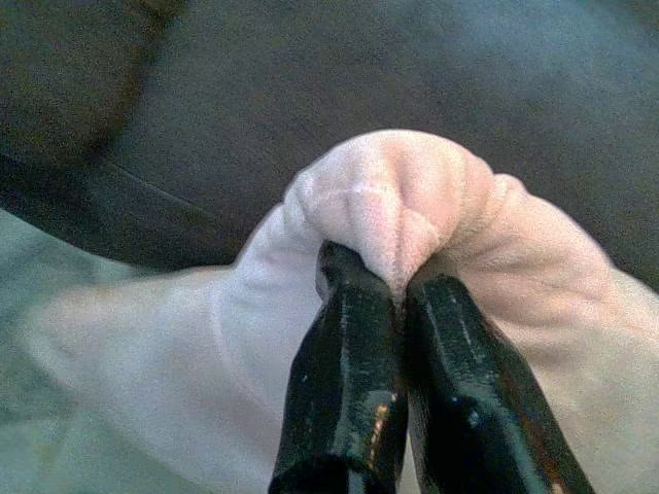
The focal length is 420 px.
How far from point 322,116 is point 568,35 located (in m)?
0.24

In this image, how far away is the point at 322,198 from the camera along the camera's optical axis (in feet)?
0.32

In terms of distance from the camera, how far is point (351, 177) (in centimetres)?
9.3

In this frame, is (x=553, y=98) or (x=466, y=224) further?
(x=553, y=98)

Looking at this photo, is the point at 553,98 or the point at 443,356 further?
the point at 553,98

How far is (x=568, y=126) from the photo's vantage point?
0.34 meters

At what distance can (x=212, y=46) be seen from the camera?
13.66 inches

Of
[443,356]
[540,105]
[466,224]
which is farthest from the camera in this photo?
[540,105]

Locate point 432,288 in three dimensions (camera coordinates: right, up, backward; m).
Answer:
(0.019, -0.009, -0.074)

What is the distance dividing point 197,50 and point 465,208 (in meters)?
0.33

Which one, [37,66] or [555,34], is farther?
[555,34]

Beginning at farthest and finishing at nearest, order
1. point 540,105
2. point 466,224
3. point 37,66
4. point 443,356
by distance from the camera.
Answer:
point 540,105 > point 37,66 > point 466,224 > point 443,356

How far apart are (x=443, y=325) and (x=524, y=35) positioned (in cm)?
38.5

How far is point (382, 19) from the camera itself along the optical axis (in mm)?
355

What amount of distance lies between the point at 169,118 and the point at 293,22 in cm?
13.4

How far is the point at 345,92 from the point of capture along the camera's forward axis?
33.5 cm

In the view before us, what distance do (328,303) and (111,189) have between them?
1.082 ft

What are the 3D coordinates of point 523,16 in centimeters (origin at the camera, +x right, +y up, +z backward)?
(17.7, 20.0, -36.9)

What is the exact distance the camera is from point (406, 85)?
0.34m

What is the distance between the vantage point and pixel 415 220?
0.08 meters

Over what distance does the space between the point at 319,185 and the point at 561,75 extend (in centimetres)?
34.8

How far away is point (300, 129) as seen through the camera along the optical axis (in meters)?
0.33

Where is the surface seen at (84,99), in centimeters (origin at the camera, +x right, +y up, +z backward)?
(-16.7, 9.7, -28.6)
